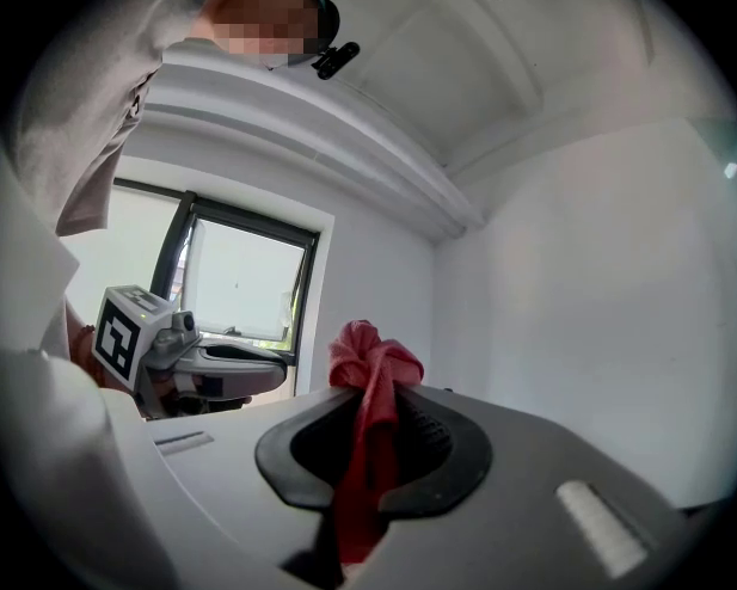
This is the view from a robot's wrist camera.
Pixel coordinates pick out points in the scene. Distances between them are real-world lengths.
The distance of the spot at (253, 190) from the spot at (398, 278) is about 1.10 meters.
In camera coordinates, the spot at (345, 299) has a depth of 1.06 meters.
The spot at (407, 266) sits 1.39 meters from the camera.
